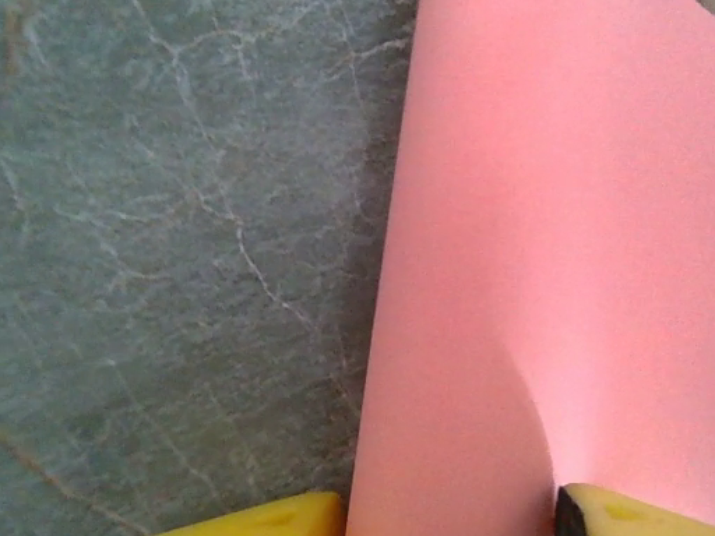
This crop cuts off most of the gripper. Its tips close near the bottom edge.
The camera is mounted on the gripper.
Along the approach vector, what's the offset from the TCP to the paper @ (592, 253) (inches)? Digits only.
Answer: 1.0
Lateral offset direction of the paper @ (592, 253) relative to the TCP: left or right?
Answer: right
